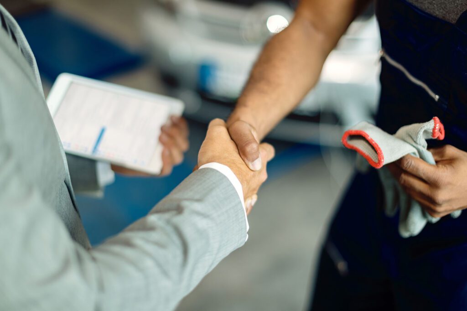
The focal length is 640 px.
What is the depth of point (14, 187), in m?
0.657
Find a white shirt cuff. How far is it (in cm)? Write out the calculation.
Location: (233, 181)
Opposite edges: (215, 162), (247, 239)
Apparent span = sqrt((247 - 215)^2 + (239 - 162)^2) = 83 px
Physical span: about 11.0 cm
Depth = focal length * physical span / apparent span = 640 * 11.0 / 83 = 84.8 cm
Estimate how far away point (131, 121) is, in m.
1.077
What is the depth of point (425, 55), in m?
0.913
